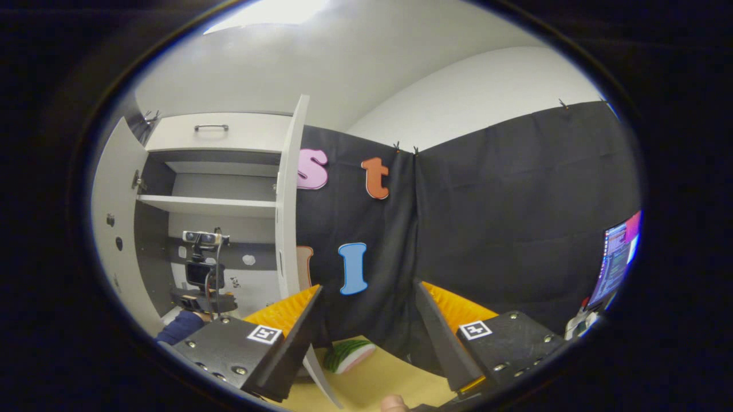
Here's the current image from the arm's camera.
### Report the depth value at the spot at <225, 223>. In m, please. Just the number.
0.583

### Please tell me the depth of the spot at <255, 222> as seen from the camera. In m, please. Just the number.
0.655

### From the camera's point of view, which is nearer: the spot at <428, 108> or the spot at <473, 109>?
spot at <473, 109>

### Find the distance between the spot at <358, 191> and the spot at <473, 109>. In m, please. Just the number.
0.939

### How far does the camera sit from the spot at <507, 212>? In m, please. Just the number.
0.634

